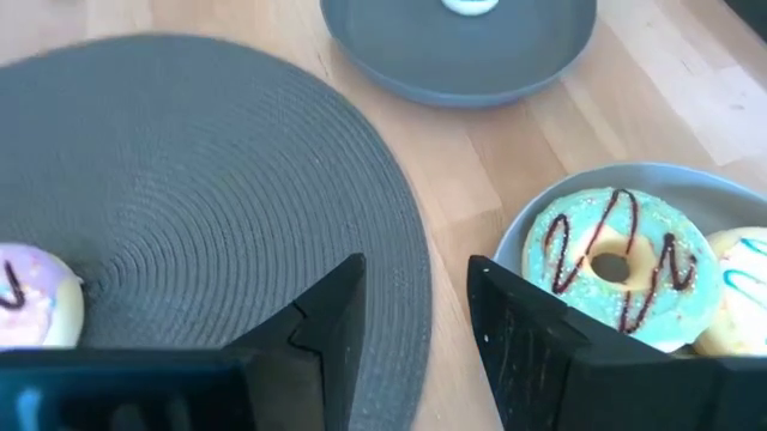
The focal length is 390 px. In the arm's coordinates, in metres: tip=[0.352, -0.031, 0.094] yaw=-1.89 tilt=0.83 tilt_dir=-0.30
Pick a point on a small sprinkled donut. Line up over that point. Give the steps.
Small sprinkled donut: at (736, 334)
Where the gripper would land: (410, 340)
Error right in the picture ≈ 0.143 m
Error up in the picture ≈ -0.002 m
Picture right, in the arm's axes = (cos(yaw), sin(yaw)) = (cos(-1.89), sin(-1.89)) = (-0.314, -0.949)
Picture up, in the arm's axes = (-sin(yaw), cos(yaw)) = (0.949, -0.314)
Move = error right × picture right + error up × picture up = 0.143 × (-0.314, -0.949) + (-0.002) × (0.949, -0.314) = (-0.047, -0.135) m
Target = tip + move = (0.352, -0.031) + (-0.047, -0.135) = (0.305, -0.166) m
Distance to move = √((-0.047)² + (-0.135)²) = 0.143 m
Lined up to begin with (within 0.02 m)? 0.143 ≥ 0.02, so no
